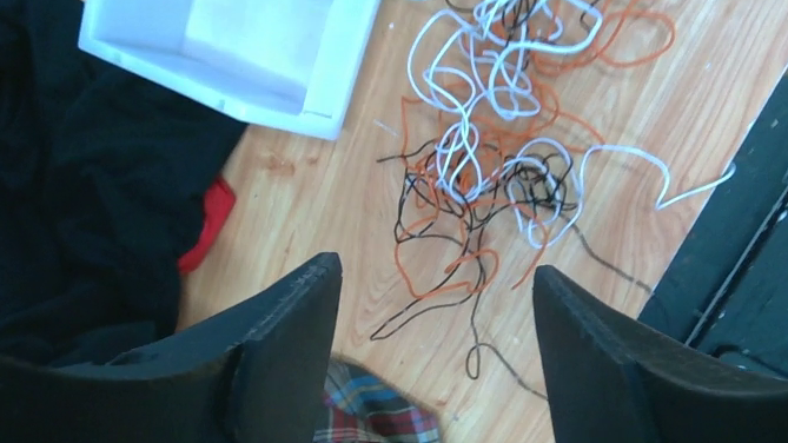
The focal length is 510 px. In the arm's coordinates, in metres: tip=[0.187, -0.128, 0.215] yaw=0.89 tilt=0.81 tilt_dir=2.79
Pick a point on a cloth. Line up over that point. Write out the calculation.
Cloth: pixel (80, 154)
Going straight down, the gripper lands at: (537, 203)
Gap right in the image ≈ -0.354 m
Gap up in the image ≈ 0.025 m
Image right, in the arm's axes = (cos(yaw), sin(yaw)) = (cos(0.89), sin(0.89)) = (0.629, 0.777)
Image up, in the arm's axes = (-sin(yaw), cos(yaw)) = (-0.777, 0.629)
Move = gap right × image right + gap up × image up = -0.354 × (0.629, 0.777) + 0.025 × (-0.777, 0.629) = (-0.242, -0.259) m
Target = tip + move = (0.187, -0.128) + (-0.242, -0.259) = (-0.055, -0.387) m
Length of the move = √((-0.242)² + (-0.259)²) = 0.354 m
Lined up before the move (within 0.02 m)? 0.354 ≥ 0.02, so no
